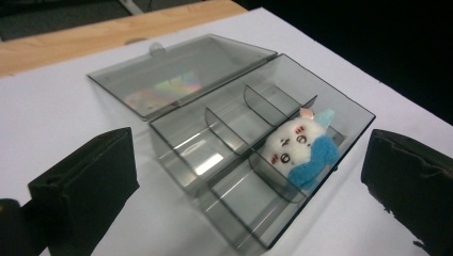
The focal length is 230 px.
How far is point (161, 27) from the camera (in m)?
0.39
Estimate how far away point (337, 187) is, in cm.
22.5
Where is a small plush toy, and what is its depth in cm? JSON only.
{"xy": [299, 150], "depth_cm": 19.1}
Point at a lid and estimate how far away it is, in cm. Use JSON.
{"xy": [157, 81], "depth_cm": 27.0}
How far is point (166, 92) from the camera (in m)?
0.26
